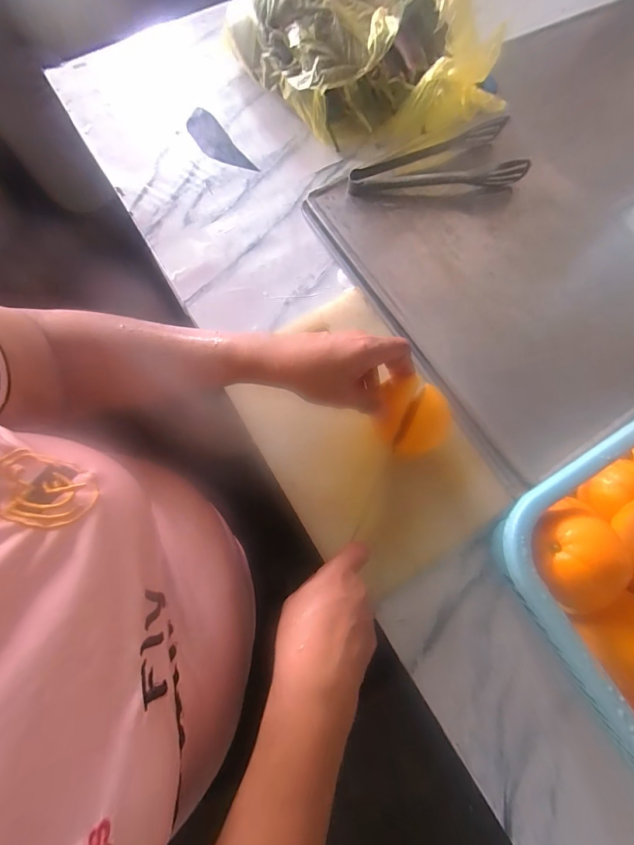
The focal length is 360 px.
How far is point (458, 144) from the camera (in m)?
0.46
